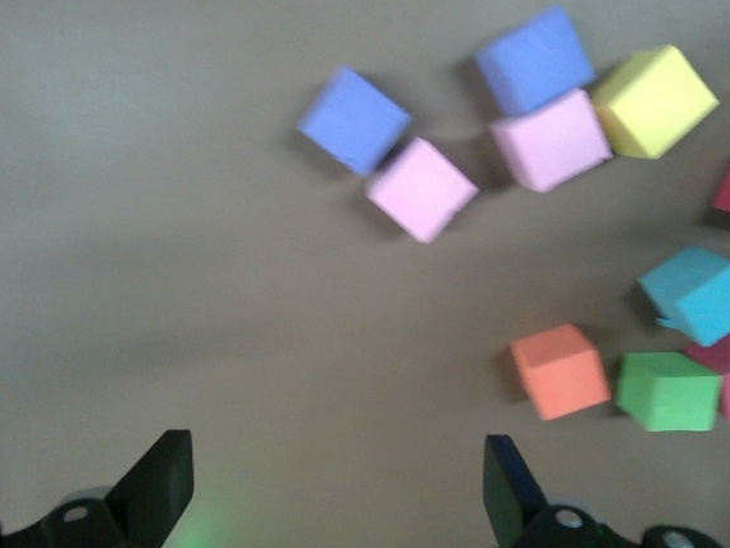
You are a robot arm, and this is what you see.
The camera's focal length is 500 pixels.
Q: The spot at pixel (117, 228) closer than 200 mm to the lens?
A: no
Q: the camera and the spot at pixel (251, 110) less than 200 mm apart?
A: no
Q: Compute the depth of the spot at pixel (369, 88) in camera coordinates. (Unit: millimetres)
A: 374 mm or so.
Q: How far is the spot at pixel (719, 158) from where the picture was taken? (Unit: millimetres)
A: The depth is 454 mm.
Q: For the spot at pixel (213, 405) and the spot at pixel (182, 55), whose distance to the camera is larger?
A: The spot at pixel (213, 405) is more distant.
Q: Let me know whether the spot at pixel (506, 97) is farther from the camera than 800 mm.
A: no
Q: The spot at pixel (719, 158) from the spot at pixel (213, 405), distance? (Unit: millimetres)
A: roughly 553 mm
